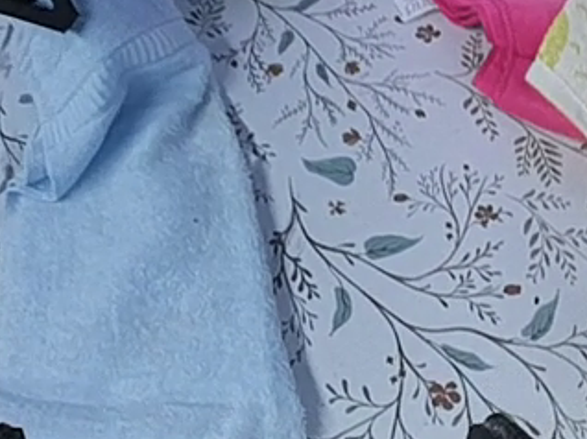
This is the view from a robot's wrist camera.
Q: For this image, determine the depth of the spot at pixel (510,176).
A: 361 millimeters
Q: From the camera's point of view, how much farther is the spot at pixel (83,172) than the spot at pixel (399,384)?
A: 60 millimeters
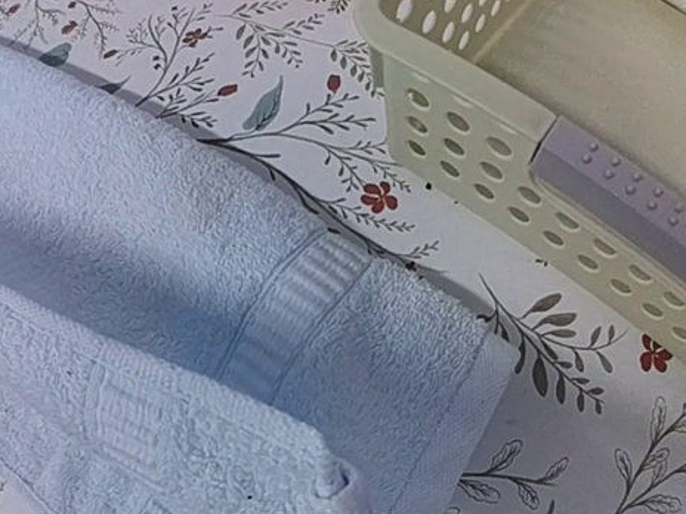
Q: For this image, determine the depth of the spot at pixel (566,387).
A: 167 millimeters
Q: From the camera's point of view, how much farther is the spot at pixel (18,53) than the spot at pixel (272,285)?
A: 65 millimeters
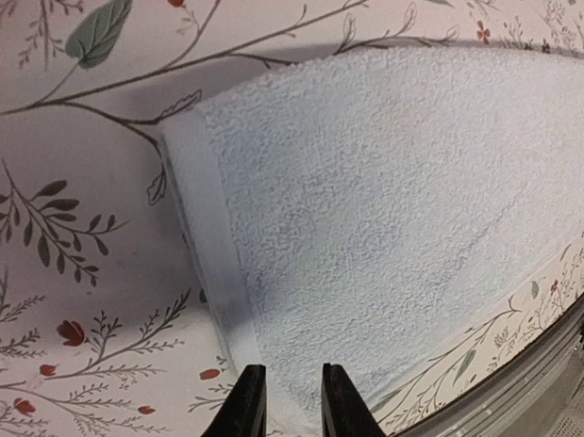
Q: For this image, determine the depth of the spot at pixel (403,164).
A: 131 millimeters
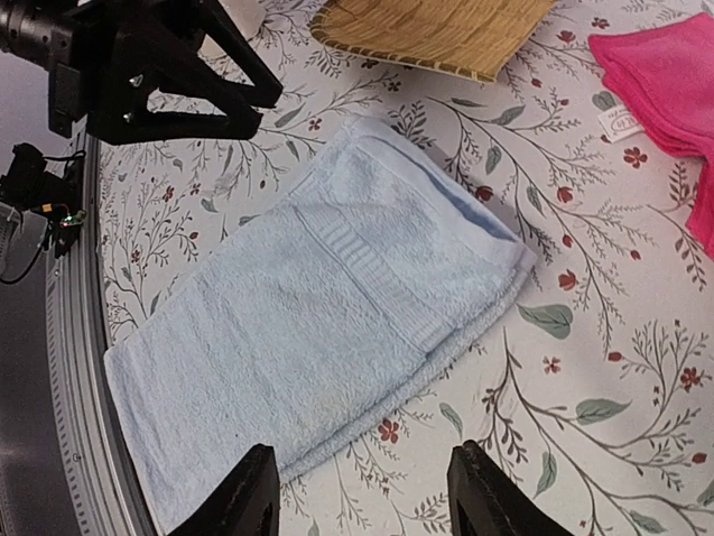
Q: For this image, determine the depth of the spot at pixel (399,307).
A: 234 millimeters
